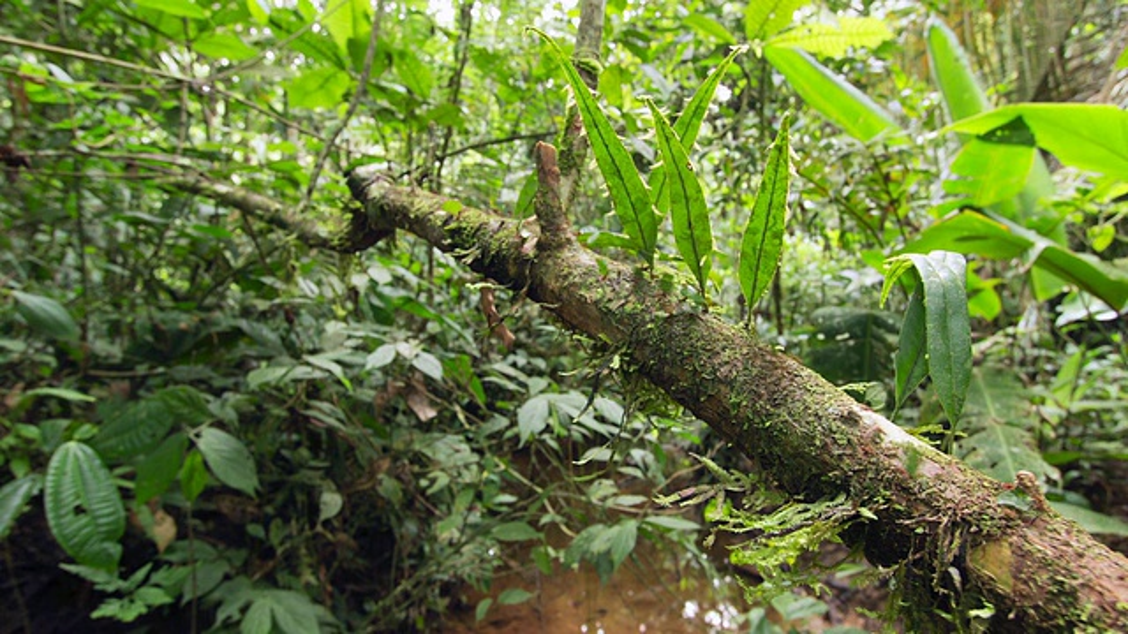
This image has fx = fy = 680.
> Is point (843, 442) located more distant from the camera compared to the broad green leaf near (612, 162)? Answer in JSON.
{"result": false}
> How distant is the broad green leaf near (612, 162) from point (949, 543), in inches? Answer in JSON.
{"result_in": 11.0}
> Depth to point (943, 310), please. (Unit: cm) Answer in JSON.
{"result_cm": 37.7}
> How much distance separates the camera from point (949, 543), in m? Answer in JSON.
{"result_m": 0.328}
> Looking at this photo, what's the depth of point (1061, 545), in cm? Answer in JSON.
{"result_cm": 31.8}
